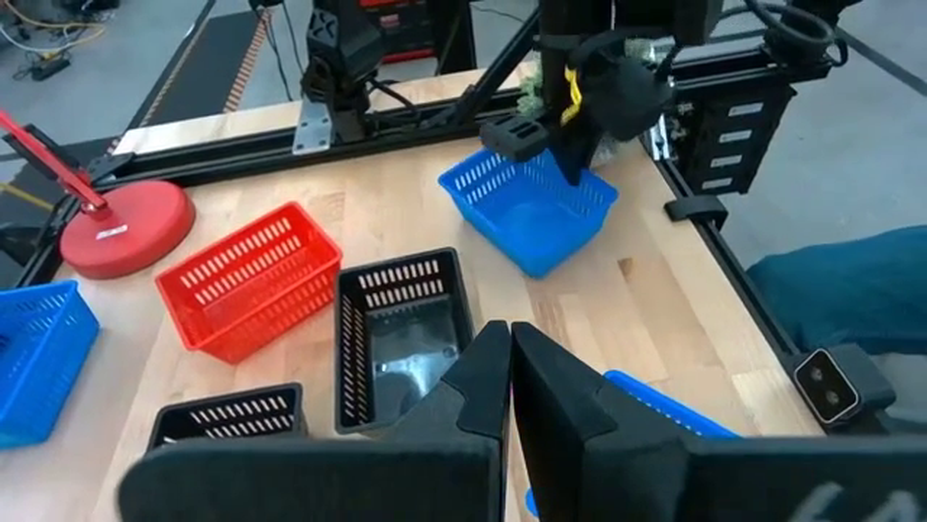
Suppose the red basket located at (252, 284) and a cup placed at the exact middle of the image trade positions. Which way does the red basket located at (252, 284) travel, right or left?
Right.
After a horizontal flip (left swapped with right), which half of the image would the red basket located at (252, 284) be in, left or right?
Right.
